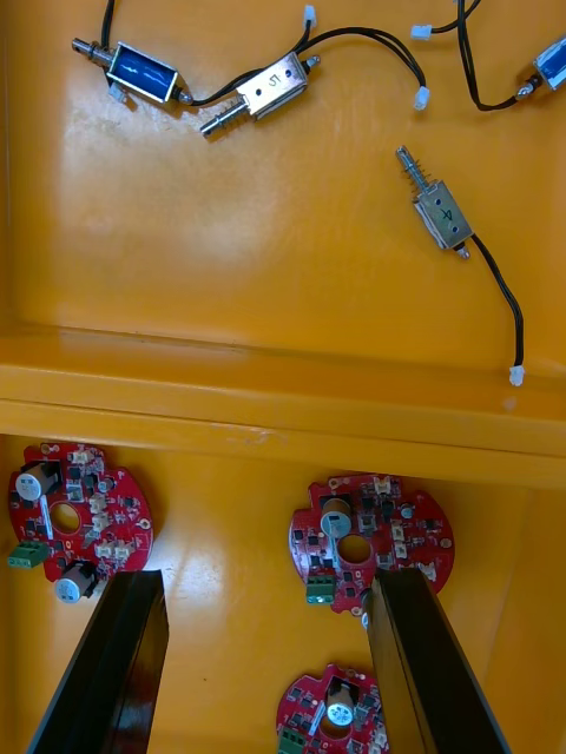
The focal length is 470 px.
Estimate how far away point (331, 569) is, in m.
0.27
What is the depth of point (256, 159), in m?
0.23
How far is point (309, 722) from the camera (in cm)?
29.5
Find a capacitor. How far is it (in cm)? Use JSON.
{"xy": [32, 483], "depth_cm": 24.3}
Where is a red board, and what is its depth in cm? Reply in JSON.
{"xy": [300, 708], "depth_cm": 29.4}
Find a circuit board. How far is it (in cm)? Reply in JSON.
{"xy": [394, 527], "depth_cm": 25.3}
